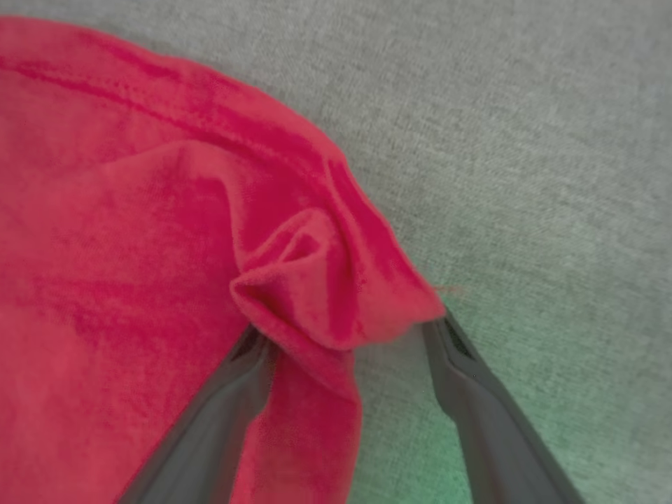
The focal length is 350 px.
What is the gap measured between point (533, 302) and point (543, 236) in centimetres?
1.9

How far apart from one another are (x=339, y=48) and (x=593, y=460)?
0.453 feet

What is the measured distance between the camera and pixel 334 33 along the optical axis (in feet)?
0.335

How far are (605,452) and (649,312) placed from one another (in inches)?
1.62

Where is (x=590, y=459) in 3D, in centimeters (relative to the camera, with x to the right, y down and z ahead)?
(7.1, 5.8, 9.4)

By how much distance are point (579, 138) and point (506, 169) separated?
2.3cm

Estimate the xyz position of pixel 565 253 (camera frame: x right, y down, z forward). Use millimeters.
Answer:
(65, 1, 97)

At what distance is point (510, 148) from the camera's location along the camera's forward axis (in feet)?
0.324

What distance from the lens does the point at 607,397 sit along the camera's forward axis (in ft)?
0.310

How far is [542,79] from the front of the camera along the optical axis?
98mm

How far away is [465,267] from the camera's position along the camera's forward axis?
3.89 inches

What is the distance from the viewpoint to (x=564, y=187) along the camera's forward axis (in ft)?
0.320

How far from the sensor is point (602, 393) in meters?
0.095

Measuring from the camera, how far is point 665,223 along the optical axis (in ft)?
0.312

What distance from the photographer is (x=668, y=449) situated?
0.092 metres

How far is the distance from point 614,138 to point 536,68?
0.100 feet

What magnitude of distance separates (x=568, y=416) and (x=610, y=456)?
1.5 centimetres

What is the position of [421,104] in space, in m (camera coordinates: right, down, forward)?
(0.025, -0.043, 0.100)
